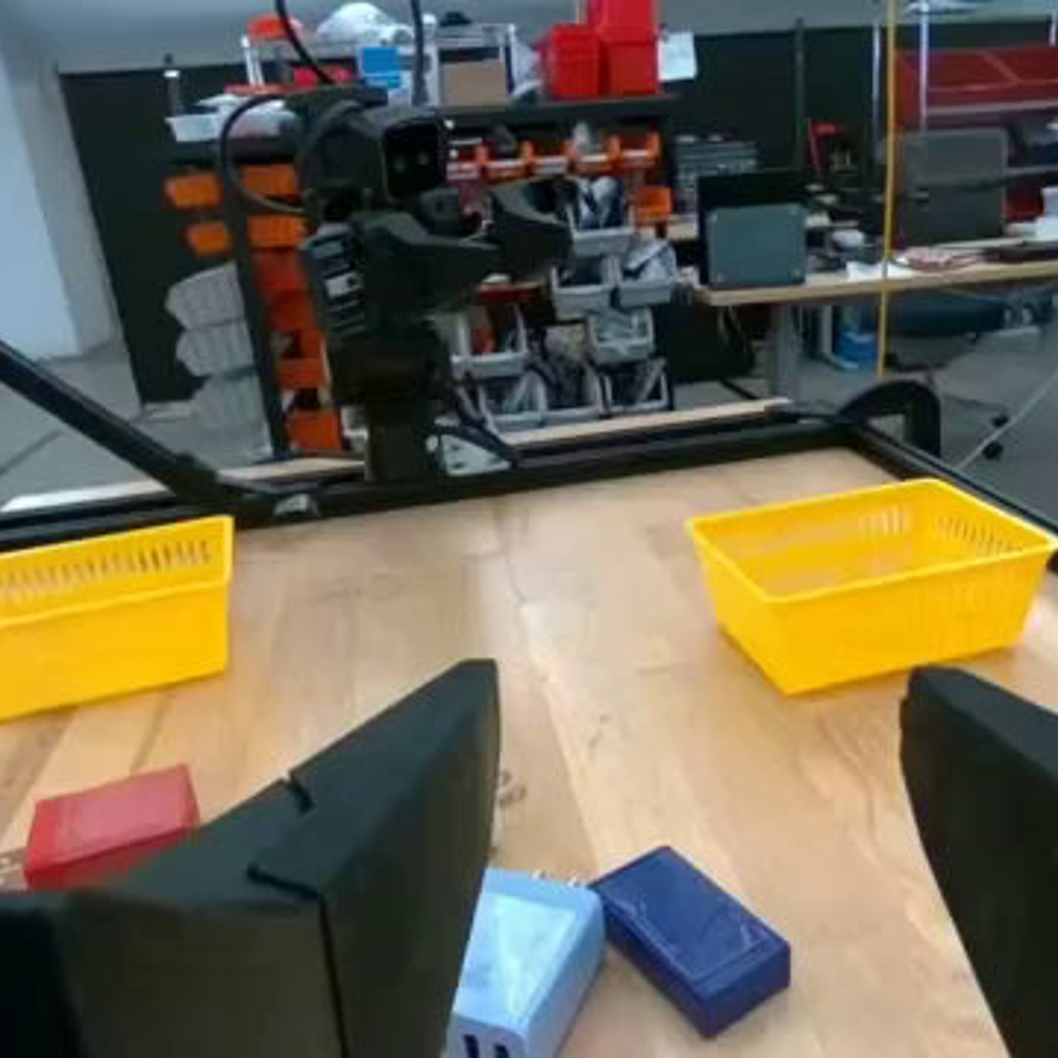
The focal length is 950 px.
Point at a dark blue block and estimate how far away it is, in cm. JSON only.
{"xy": [700, 944], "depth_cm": 28.4}
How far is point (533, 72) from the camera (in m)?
2.272
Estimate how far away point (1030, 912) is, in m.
0.078
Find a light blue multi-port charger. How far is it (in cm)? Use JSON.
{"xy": [536, 936], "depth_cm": 28.0}
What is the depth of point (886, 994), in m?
0.281
